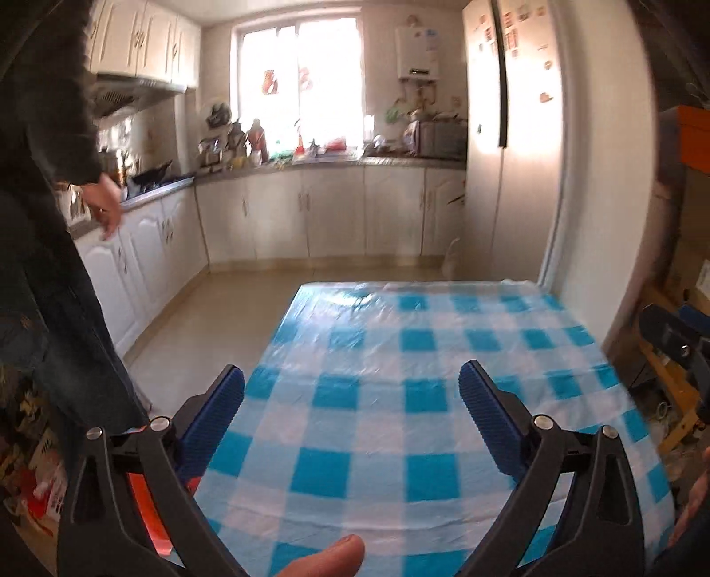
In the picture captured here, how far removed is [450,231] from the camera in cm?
181.0

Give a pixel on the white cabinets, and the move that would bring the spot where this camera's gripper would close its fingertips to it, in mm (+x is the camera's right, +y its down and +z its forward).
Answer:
(311,213), offset (-275, -551, 1646)

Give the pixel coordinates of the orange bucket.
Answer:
[147,511]

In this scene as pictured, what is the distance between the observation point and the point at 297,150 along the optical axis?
6.652 ft

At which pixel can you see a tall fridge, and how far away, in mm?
(510,147), 807 mm

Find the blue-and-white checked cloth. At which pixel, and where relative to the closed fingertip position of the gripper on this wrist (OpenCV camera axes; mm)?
(422, 369), offset (97, 74, 226)

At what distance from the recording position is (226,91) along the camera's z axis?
5.456 ft

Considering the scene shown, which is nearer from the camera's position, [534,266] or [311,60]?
[534,266]

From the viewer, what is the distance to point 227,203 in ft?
5.687

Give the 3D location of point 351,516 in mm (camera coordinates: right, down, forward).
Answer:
(-1, 204, 183)

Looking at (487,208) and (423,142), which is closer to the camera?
(487,208)

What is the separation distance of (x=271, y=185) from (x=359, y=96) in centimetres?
107.3

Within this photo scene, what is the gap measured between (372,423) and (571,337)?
1.322 ft

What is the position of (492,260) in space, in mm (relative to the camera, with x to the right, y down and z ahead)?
(621, -130, 1088)

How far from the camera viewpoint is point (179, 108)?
1.537m

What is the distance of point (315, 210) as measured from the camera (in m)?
1.766

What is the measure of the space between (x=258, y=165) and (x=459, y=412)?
6.251ft

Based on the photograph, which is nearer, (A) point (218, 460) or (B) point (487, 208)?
(A) point (218, 460)

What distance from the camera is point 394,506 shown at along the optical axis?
191 mm

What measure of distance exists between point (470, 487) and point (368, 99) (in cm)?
235.3

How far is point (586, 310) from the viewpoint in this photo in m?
0.400
